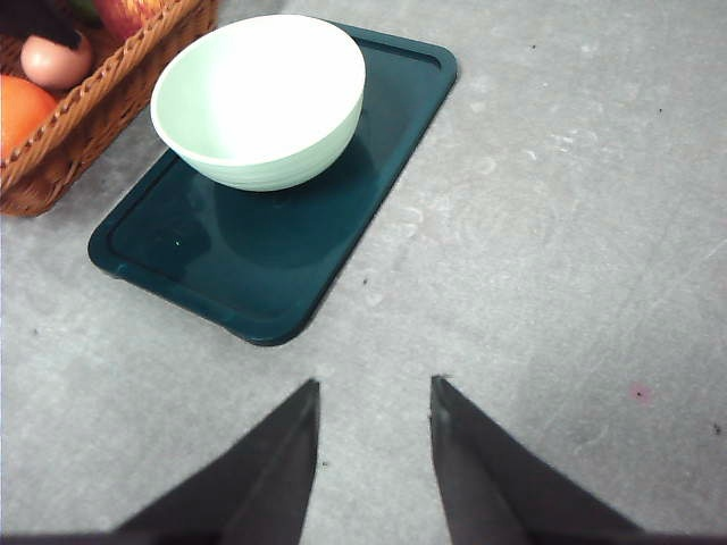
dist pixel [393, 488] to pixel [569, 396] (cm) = 10
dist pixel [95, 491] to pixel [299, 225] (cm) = 18
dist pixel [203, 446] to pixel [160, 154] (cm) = 22
